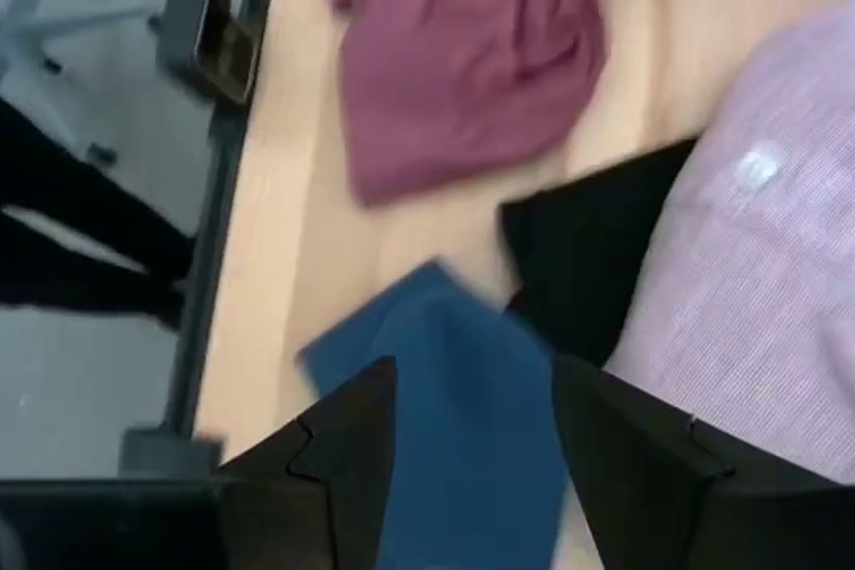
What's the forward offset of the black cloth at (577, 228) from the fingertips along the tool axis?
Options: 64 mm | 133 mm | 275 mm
133 mm
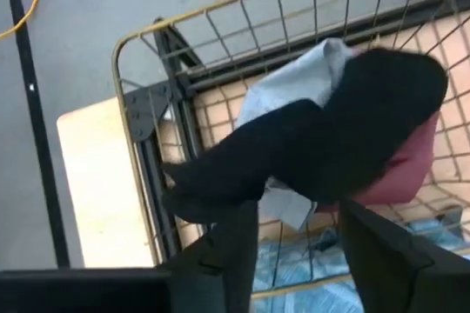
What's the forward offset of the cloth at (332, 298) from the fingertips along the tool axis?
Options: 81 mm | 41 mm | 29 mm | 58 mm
81 mm
